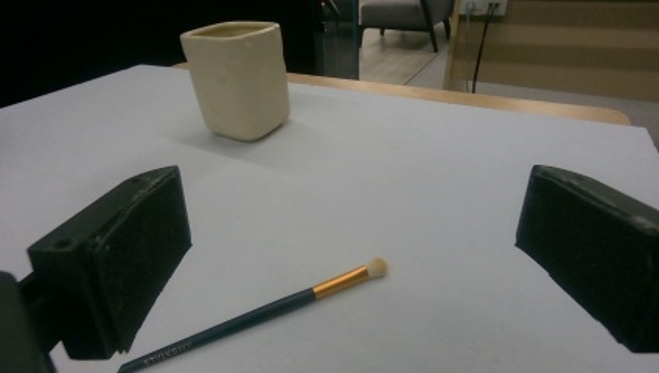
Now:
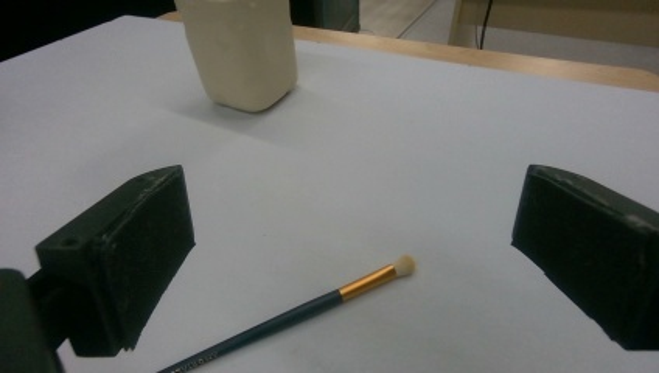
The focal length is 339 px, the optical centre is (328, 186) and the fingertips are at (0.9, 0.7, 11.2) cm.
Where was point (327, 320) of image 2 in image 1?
[300, 316]
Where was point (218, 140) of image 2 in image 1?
[213, 164]
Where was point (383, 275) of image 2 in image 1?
[355, 276]
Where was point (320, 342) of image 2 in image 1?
[291, 336]
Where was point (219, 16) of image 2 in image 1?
[219, 53]
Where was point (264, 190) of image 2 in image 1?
[253, 205]
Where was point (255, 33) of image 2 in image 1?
[250, 68]
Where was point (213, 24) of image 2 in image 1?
[214, 60]
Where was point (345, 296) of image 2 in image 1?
[318, 294]
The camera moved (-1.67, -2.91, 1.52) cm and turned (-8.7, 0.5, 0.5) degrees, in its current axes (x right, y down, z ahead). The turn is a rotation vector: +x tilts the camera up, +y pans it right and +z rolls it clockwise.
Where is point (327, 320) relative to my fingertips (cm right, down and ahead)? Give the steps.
Match in image 1: (300, 316)
Lens distortion: small
With the camera's turn undone = (300, 316) rotated by (8.7, -0.5, -0.5) degrees = (299, 260)
Parallax in y = 260 - 320 = -60 px
Pixels from centre = 260 - 186 = 74 px
Depth = (focal length * move down - pixels from centre * move ahead) / parallax = (339 * (-2.91) - 74 * 1.52) / (-60) = (-986.49 - 112.48) / (-60) = -1098.97 / (-60) = 18.3 cm
Right of the camera = (x - centre x) * depth / focal length = (327 - 328) * 18.3 / 339 = -0.1 cm
Down from the camera = (y - centre y) * depth / focal length = (320 - 186) * 18.3 / 339 = 7.2 cm
From the fingertips = (right, down, depth) - fingertips = (-0.1, 7.2, 18.3) - (0.9, 0.7, 11.2) = (-1.0, 6.5, 7.1) cm
Between the fingers? no
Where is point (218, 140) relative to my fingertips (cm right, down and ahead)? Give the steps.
Match in image 1: (213, 164)
Lens distortion: small
With the camera's turn undone = (213, 164) rotated by (8.7, -0.5, -0.5) degrees = (207, 112)
Parallax in y = 112 - 140 = -28 px
Pixels from centre = 112 - 186 = -74 px
Depth = (focal length * move down - pixels from centre * move ahead) / parallax = (339 * (-2.91) - (-74) * 1.52) / (-28) = (-986.49 - (-112.48)) / (-28) = -874.01 / (-28) = 31.2 cm
Right of the camera = (x - centre x) * depth / focal length = (218 - 328) * 31.2 / 339 = -10.1 cm
Down from the camera = (y - centre y) * depth / focal length = (140 - 186) * 31.2 / 339 = -4.2 cm
From the fingertips = (right, down, depth) - fingertips = (-10.1, -4.2, 31.2) - (0.9, 0.7, 11.2) = (-11.0, -4.9, 20.0) cm
Between the fingers? no
